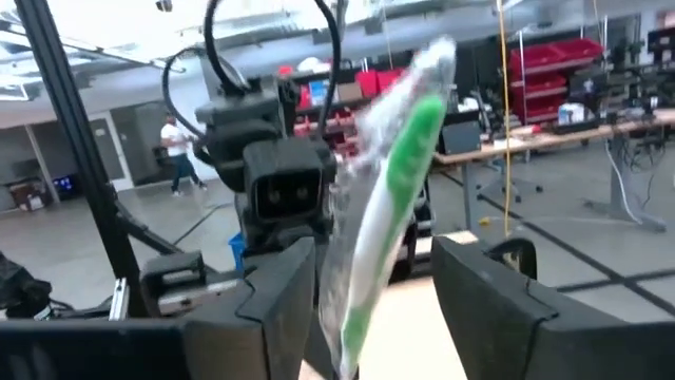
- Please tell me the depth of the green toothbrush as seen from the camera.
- about 0.10 metres
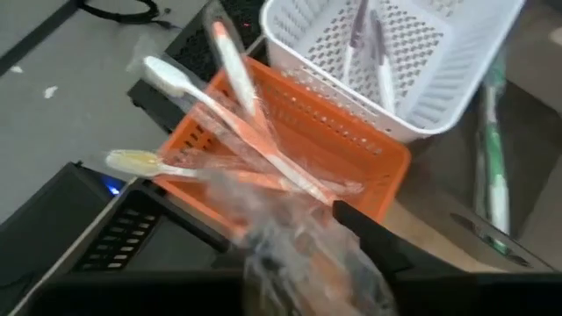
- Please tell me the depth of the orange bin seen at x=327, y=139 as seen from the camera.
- about 0.24 metres
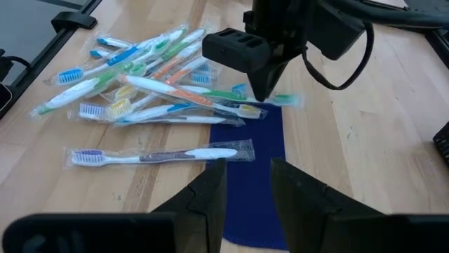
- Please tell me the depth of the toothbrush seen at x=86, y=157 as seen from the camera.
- about 0.24 metres
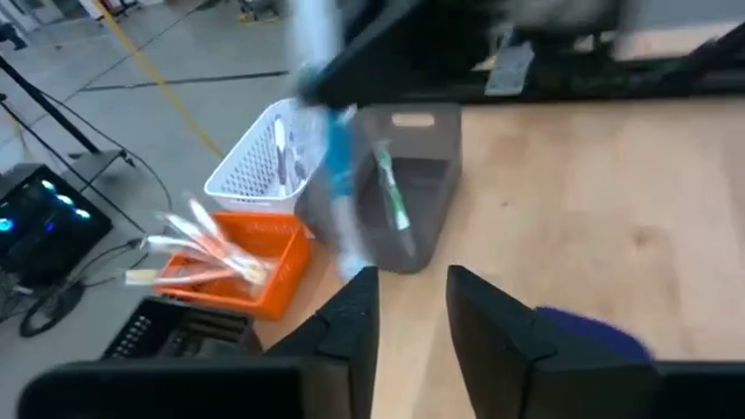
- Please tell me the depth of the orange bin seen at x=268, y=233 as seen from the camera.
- about 0.45 metres
